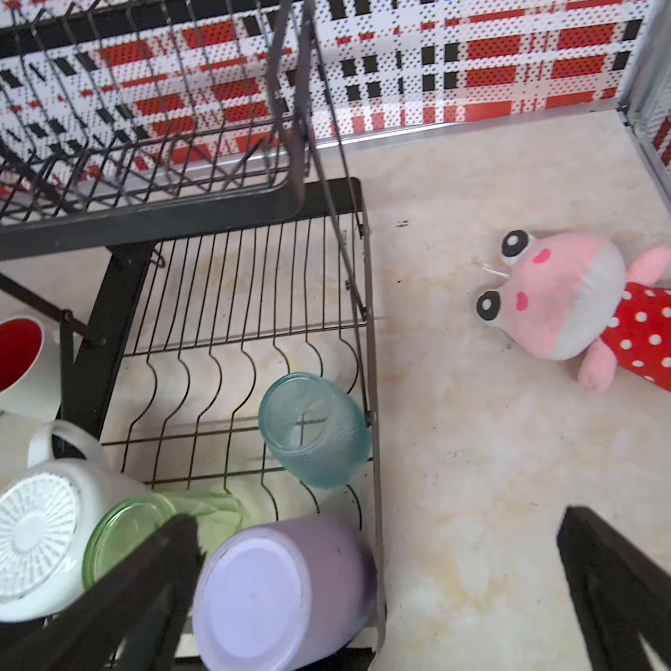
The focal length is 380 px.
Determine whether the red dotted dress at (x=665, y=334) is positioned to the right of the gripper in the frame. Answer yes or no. yes
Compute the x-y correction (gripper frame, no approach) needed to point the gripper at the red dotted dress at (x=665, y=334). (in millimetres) It's 234 mm right and 52 mm down.
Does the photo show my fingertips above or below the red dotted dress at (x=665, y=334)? In the photo, the fingertips are below the red dotted dress at (x=665, y=334).
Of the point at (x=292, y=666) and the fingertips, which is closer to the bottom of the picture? The point at (x=292, y=666) is nearer the bottom of the picture than the fingertips.
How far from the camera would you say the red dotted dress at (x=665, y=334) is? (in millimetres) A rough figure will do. About 307 mm from the camera.
